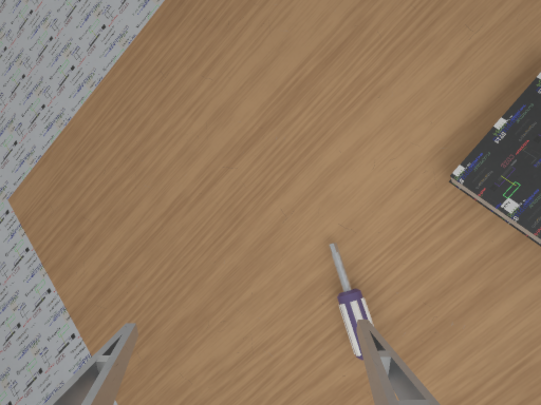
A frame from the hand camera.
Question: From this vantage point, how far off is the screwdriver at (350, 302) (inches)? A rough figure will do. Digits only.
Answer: 14

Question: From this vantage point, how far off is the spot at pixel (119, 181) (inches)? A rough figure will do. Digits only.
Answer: 21

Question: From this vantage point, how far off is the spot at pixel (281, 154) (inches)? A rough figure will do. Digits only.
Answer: 17

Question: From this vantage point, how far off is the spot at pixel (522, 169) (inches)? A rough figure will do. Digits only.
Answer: 12

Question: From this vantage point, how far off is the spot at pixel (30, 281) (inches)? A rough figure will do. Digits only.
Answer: 57

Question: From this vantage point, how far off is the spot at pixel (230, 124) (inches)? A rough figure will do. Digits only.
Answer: 18

